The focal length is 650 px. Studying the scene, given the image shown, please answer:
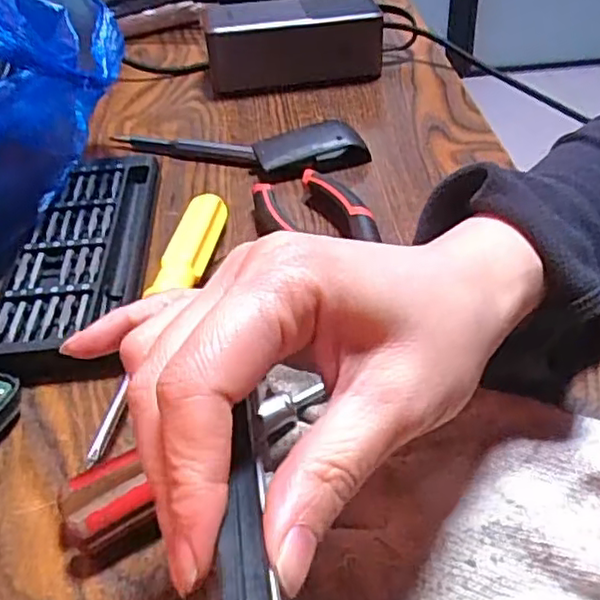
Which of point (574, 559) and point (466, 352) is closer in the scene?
point (466, 352)

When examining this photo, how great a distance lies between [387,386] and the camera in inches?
6.39

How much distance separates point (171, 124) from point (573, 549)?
355mm

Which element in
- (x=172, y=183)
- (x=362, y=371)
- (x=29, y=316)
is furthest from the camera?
(x=172, y=183)

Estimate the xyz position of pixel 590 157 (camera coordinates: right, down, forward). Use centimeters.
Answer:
(12.6, -6.2, 27.4)

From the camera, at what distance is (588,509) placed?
22.2cm

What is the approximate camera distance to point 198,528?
0.142 meters

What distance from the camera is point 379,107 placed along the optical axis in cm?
44.3

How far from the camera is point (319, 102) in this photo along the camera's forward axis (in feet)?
1.500

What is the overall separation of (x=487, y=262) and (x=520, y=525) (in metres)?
0.088

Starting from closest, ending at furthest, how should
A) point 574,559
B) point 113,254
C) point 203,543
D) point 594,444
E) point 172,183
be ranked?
point 203,543, point 574,559, point 594,444, point 113,254, point 172,183

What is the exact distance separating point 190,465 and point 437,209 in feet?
0.477

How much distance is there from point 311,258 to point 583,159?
0.171 m

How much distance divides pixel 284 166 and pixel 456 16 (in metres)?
1.436

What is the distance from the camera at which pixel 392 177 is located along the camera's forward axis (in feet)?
1.263

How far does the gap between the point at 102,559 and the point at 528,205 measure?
18.7 centimetres

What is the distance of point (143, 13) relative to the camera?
0.533 meters

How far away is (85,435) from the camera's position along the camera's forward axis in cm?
26.6

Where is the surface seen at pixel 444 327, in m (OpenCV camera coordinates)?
(0.039, 0.007, 0.173)

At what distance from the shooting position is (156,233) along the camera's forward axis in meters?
0.360

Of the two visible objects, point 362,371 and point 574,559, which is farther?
point 574,559

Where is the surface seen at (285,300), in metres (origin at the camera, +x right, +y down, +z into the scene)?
(-0.003, 0.000, 0.154)
